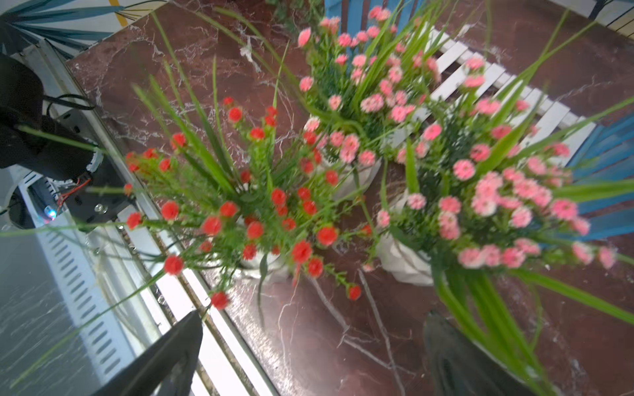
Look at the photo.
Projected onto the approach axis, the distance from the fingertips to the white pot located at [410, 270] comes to 9.0 cm.
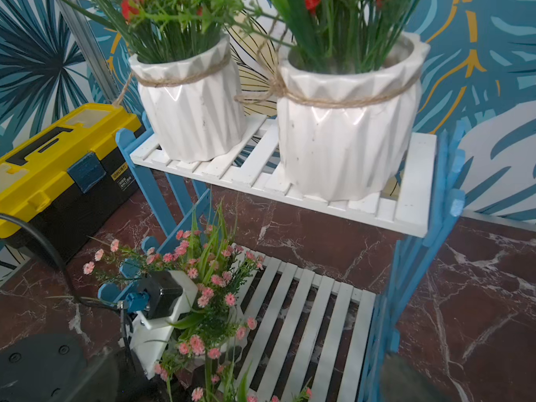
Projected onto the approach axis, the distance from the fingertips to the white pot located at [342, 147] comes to 9.6 cm.
